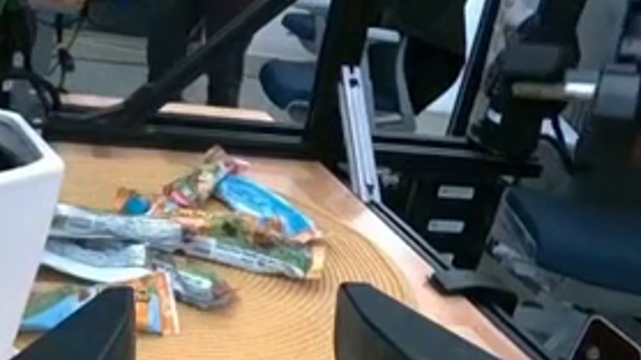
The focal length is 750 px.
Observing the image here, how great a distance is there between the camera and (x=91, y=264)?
47.1cm

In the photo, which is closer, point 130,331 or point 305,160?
point 130,331

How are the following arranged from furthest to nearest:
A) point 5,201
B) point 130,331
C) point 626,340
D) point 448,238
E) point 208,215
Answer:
point 448,238
point 208,215
point 626,340
point 5,201
point 130,331

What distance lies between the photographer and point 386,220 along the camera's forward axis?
730mm

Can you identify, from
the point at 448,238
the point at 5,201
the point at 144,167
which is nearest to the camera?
the point at 5,201

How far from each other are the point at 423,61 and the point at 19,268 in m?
2.595

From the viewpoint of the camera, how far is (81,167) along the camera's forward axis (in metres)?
0.680

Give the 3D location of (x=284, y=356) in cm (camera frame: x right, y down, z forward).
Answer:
(-2.3, 10.8, 46.0)

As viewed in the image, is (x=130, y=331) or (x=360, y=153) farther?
(x=360, y=153)

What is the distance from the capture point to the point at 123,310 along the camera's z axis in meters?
0.092

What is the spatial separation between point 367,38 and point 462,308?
35.5cm

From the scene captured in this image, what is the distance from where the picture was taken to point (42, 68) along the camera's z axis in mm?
690

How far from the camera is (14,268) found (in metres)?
0.286

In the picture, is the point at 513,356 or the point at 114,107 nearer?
the point at 513,356

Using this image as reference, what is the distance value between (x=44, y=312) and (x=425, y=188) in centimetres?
56.5

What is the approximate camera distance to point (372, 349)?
9.2 centimetres

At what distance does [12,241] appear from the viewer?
28.0cm

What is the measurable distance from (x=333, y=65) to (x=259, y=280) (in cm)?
35.5

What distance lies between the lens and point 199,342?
0.449 meters

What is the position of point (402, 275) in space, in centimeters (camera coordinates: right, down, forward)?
(6.1, 7.6, 61.6)

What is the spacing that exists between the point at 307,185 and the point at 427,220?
20.7cm

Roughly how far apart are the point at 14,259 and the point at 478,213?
737 mm

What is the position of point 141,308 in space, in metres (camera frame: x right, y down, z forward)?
(-0.111, 0.080, 0.453)
